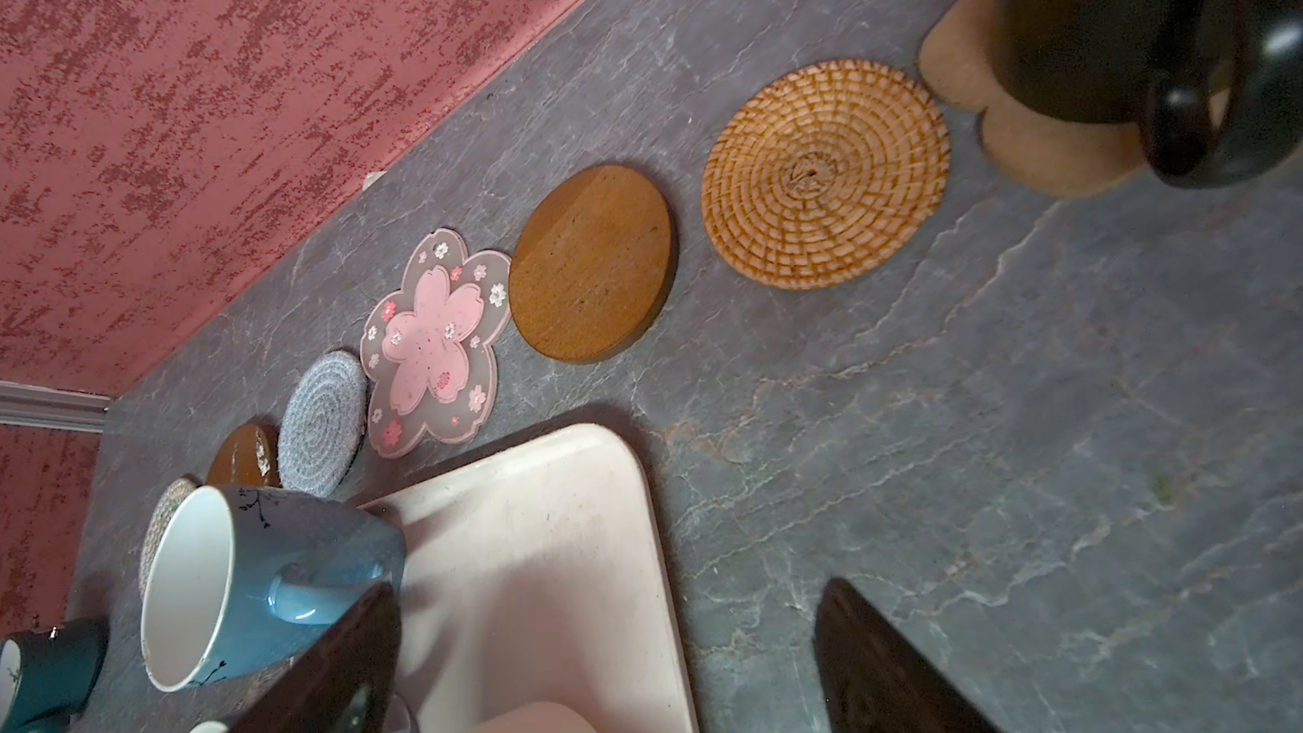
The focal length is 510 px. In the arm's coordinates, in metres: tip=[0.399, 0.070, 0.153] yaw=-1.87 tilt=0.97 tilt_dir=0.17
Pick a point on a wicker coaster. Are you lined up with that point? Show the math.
Wicker coaster: pixel (824, 175)
Spot straight below the gripper: (799, 575)
Error right in the picture ≈ 0.033 m
Error up in the picture ≈ 0.159 m
Picture right, in the arm's axes = (cos(yaw), sin(yaw)) = (cos(-1.87), sin(-1.87)) = (-0.295, -0.956)
Picture up, in the arm's axes = (-sin(yaw), cos(yaw)) = (0.956, -0.295)
Move = error right × picture right + error up × picture up = 0.033 × (-0.295, -0.956) + 0.159 × (0.956, -0.295) = (0.142, -0.078) m
Target = tip + move = (0.399, 0.070) + (0.142, -0.078) = (0.541, -0.008) m
Length of the move = √(0.142² + (-0.078)²) = 0.162 m
Lined up (within 0.02 m)? 0.162 ≥ 0.02, so no
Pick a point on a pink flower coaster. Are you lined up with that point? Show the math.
Pink flower coaster: pixel (436, 340)
Spot straight below the gripper: (799, 575)
Error right in the picture ≈ -0.222 m
Error up in the picture ≈ 0.129 m
Picture right, in the arm's axes = (cos(yaw), sin(yaw)) = (cos(-1.87), sin(-1.87)) = (-0.295, -0.956)
Picture up, in the arm's axes = (-sin(yaw), cos(yaw)) = (0.956, -0.295)
Move = error right × picture right + error up × picture up = -0.222 × (-0.295, -0.956) + 0.129 × (0.956, -0.295) = (0.189, 0.174) m
Target = tip + move = (0.399, 0.070) + (0.189, 0.174) = (0.588, 0.244) m
Length of the move = √(0.189² + 0.174²) = 0.257 m
Lined up (within 0.02 m)? 0.257 ≥ 0.02, so no
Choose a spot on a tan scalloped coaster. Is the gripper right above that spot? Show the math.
Tan scalloped coaster: pixel (1050, 149)
Spot straight below the gripper: (799, 575)
Error right in the picture ≈ 0.110 m
Error up in the picture ≈ 0.141 m
Picture right, in the arm's axes = (cos(yaw), sin(yaw)) = (cos(-1.87), sin(-1.87)) = (-0.295, -0.956)
Picture up, in the arm's axes = (-sin(yaw), cos(yaw)) = (0.956, -0.295)
Move = error right × picture right + error up × picture up = 0.110 × (-0.295, -0.956) + 0.141 × (0.956, -0.295) = (0.102, -0.147) m
Target = tip + move = (0.399, 0.070) + (0.102, -0.147) = (0.501, -0.077) m
Length of the move = √(0.102² + (-0.147)²) = 0.179 m
Lined up (within 0.02 m)? 0.179 ≥ 0.02, so no
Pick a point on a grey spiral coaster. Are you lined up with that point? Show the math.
Grey spiral coaster: pixel (320, 422)
Spot straight below the gripper: (799, 575)
Error right in the picture ≈ -0.340 m
Error up in the picture ≈ 0.087 m
Picture right, in the arm's axes = (cos(yaw), sin(yaw)) = (cos(-1.87), sin(-1.87)) = (-0.295, -0.956)
Picture up, in the arm's axes = (-sin(yaw), cos(yaw)) = (0.956, -0.295)
Move = error right × picture right + error up × picture up = -0.340 × (-0.295, -0.956) + 0.087 × (0.956, -0.295) = (0.183, 0.299) m
Target = tip + move = (0.399, 0.070) + (0.183, 0.299) = (0.582, 0.369) m
Length of the move = √(0.183² + 0.299²) = 0.351 m
Lined up (within 0.02 m)? 0.351 ≥ 0.02, so no
